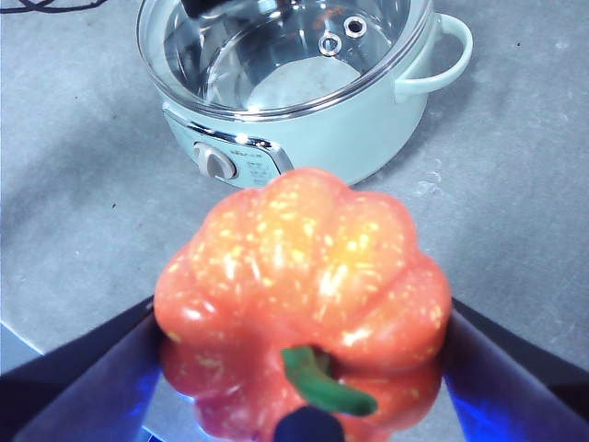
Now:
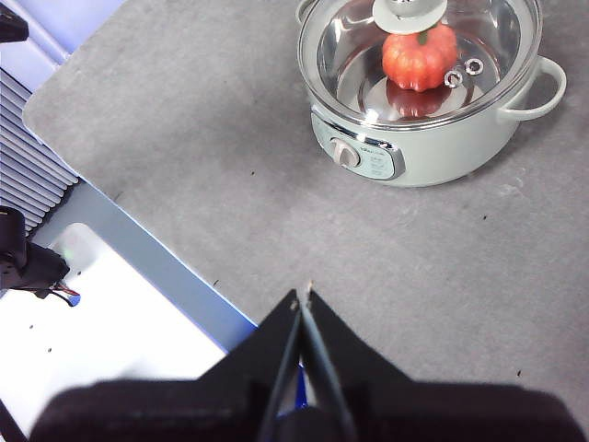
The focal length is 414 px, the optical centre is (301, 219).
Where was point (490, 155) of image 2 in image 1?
[398, 146]
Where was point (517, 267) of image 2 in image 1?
[450, 281]
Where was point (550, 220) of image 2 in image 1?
[479, 217]
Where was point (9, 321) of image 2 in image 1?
out of view
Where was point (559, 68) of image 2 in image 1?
[463, 26]
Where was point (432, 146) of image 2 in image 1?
[320, 140]
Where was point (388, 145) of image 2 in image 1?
[266, 144]
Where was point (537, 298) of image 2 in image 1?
hidden
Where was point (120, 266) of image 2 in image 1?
out of view
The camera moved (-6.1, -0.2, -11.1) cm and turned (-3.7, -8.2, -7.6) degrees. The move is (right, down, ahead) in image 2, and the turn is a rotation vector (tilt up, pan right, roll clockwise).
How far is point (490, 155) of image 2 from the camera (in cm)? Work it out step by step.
Same point in image 1: (398, 146)
Lens distortion: small
With the camera's turn undone = (398, 146) rotated by (3.7, 8.2, 7.6) degrees = (476, 132)
Disparity in y = 132 - 155 = -23 px
Pixels from centre = 132 - 219 = -87 px
Depth = (focal length × move down - pixels from centre × move ahead) / disparity = (414 × (-0.2) - (-87) × (-11.1)) / (-23) = (-82.8 - 965.7) / (-23) = -1048.5 / (-23) = 45.6 cm
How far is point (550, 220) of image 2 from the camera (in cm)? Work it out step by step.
Same point in image 1: (479, 217)
Lens distortion: small
With the camera's turn undone = (479, 217) rotated by (3.7, 8.2, 7.6) degrees = (555, 219)
Disparity in x = 555 - 550 = 5 px, too small to triangulate
Estimated depth ≈ 45.4 cm
